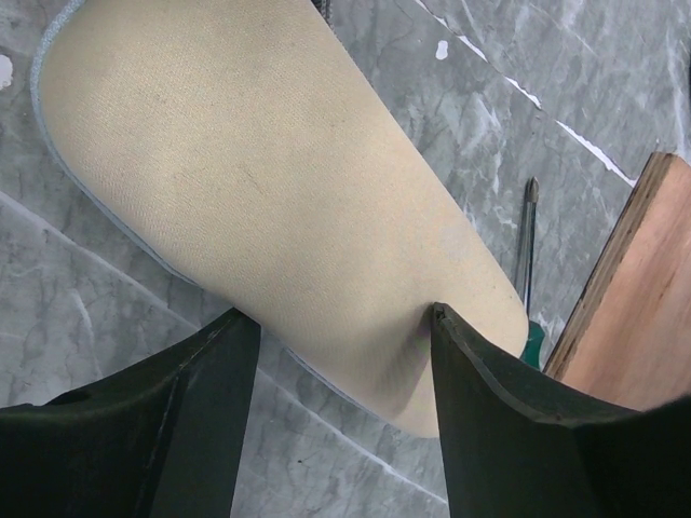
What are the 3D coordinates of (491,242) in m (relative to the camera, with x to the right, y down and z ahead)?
(0.071, -0.008, 0.224)

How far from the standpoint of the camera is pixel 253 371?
0.14 metres

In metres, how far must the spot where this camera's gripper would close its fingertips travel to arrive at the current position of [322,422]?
0.08

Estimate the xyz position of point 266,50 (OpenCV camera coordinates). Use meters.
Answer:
(-0.017, -0.046, 0.103)

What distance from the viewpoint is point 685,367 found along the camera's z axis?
1.097 feet

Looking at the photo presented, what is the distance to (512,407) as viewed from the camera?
0.07m

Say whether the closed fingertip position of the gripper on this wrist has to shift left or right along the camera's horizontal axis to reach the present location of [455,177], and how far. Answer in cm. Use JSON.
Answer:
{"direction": "right", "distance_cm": 4.8}

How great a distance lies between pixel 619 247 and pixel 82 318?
0.26 metres

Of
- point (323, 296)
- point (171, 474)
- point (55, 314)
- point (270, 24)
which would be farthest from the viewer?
point (55, 314)

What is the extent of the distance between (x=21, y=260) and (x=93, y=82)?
0.246ft

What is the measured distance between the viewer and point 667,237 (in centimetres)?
27.1

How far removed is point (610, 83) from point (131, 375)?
24.8 centimetres

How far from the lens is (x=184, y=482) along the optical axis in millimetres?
88

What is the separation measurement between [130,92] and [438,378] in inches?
3.86

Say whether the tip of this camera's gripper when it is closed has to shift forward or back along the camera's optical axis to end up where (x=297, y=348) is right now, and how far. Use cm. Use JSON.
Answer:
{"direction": "back", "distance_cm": 2.1}

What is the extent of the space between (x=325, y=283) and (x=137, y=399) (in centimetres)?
5.8

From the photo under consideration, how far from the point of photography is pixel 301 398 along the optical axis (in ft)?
0.66

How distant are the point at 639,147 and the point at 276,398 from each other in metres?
0.23

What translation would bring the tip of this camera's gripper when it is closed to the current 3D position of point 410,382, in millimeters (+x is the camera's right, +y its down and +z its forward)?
(22, 21, -1)

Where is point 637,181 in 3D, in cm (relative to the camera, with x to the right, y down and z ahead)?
(16.8, -4.4, 26.2)

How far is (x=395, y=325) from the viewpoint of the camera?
0.452 ft

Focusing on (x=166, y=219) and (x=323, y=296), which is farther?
(x=323, y=296)

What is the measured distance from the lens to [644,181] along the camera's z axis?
0.26 meters

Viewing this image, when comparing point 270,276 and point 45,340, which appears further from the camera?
point 45,340

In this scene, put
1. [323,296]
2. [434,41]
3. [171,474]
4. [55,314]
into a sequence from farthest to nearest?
[434,41]
[55,314]
[323,296]
[171,474]

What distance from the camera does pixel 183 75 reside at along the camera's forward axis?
0.317 ft

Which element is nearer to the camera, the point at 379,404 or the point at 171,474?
the point at 171,474
